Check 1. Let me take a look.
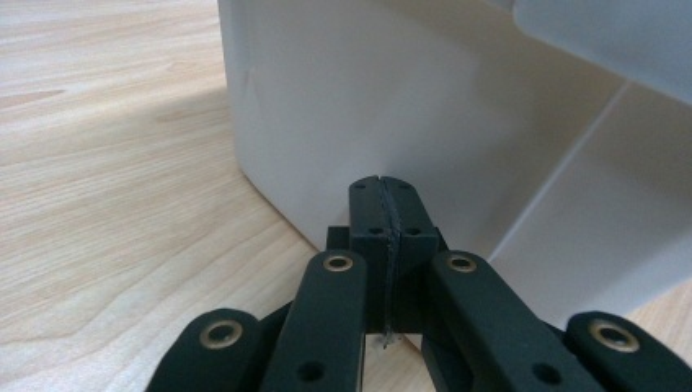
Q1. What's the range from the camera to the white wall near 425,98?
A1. 8.3 centimetres

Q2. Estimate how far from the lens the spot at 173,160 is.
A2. 18.9 centimetres

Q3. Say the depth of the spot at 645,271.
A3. 6.9 centimetres

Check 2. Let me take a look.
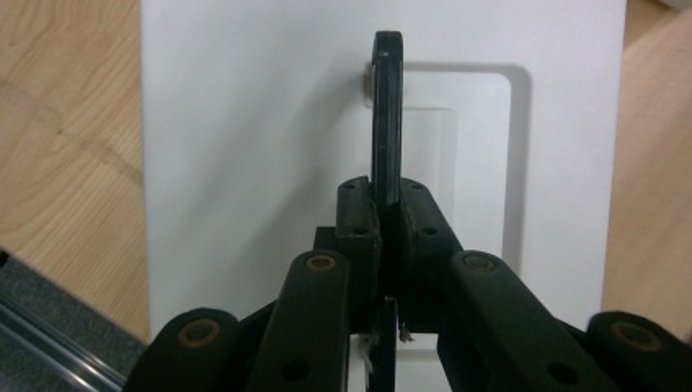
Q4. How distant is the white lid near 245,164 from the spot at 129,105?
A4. 7.9 centimetres

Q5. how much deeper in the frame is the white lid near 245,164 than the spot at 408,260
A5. 10.2 centimetres

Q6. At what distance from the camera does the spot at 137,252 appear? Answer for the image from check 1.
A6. 14.8 centimetres

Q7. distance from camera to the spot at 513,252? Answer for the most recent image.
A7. 18.9 centimetres

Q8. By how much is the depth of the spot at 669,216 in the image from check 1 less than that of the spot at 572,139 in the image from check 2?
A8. 11.9 centimetres

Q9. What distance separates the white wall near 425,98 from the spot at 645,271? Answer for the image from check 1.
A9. 5.7 centimetres

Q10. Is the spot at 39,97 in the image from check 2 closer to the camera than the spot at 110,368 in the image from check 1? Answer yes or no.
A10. No

